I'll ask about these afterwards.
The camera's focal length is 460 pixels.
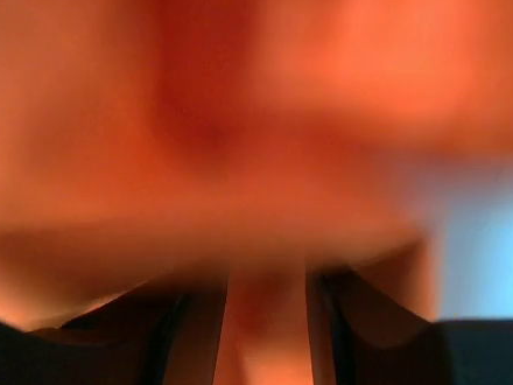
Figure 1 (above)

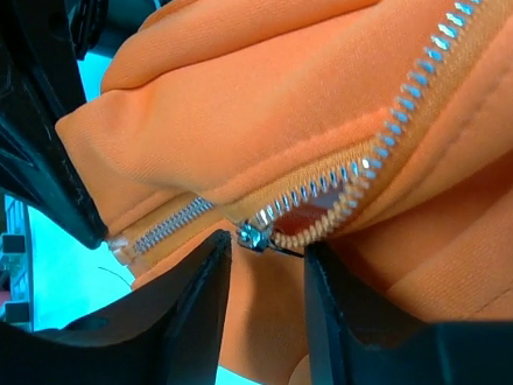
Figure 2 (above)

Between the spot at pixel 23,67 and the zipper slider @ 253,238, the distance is 103 millimeters.
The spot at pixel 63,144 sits 169 millimeters from the camera.
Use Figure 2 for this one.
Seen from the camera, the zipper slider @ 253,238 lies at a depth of 126 millimeters.
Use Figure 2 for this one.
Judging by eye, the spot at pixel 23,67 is 161 millimeters from the camera.
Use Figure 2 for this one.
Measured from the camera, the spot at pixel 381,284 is 125 millimeters away.
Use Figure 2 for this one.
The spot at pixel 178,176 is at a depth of 130 millimeters.
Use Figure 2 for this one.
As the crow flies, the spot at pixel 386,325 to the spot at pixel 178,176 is 76 millimeters.
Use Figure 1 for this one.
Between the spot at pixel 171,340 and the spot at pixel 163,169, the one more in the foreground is the spot at pixel 171,340.
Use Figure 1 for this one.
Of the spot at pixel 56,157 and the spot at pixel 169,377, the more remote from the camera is the spot at pixel 56,157.
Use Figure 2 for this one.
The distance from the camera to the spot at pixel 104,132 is 156 millimeters.
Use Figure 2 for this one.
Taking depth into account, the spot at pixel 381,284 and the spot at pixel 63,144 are 121 millimeters apart.
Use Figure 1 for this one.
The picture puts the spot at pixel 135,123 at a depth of 115 millimeters.
